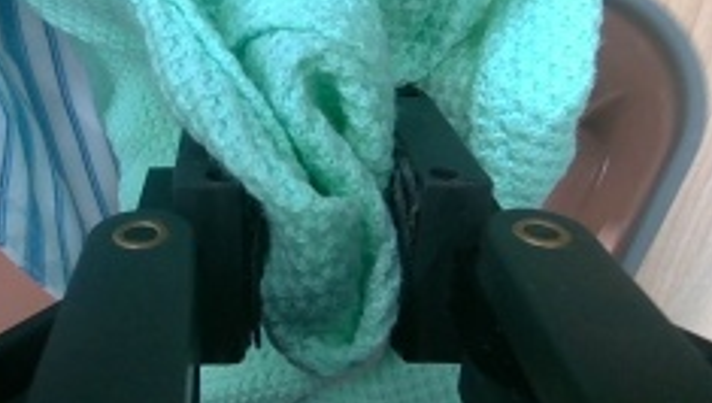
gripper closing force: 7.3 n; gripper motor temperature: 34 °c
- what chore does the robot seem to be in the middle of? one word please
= laundry
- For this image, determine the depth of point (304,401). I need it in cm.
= 11.2
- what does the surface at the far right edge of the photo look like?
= light wood grain
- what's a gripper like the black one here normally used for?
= it's used to grab and hold things so a robot can move them.
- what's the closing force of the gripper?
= 7.3 n
